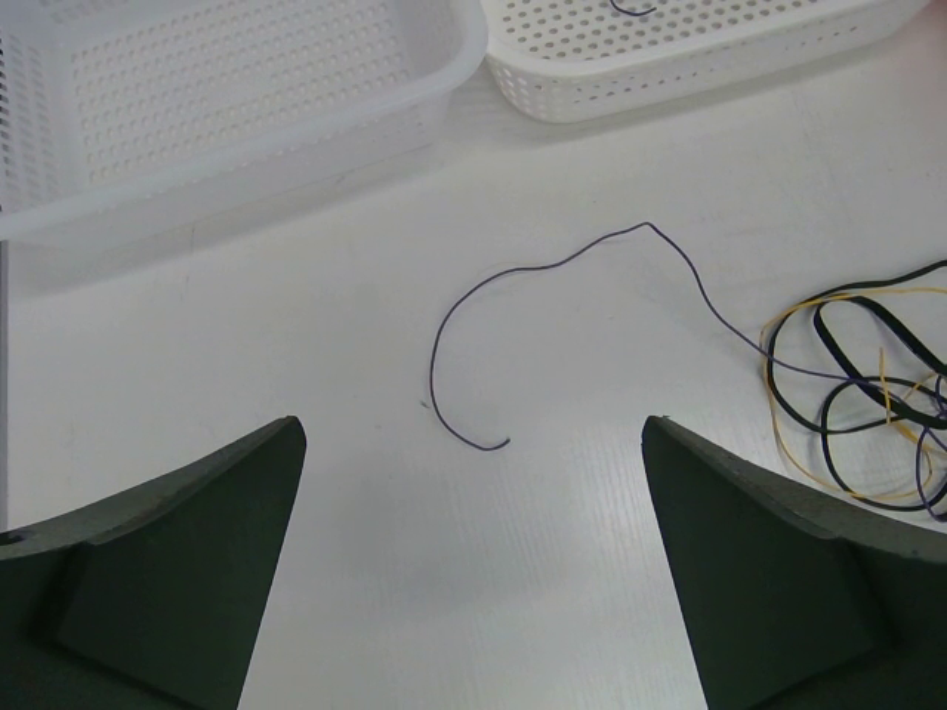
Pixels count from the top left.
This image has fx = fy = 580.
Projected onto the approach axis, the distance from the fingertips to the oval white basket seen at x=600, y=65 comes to 25.7 cm.
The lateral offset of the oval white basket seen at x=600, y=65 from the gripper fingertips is 7.1 cm to the right.
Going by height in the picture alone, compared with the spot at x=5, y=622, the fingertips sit higher.
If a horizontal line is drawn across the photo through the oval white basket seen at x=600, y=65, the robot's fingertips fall below it.
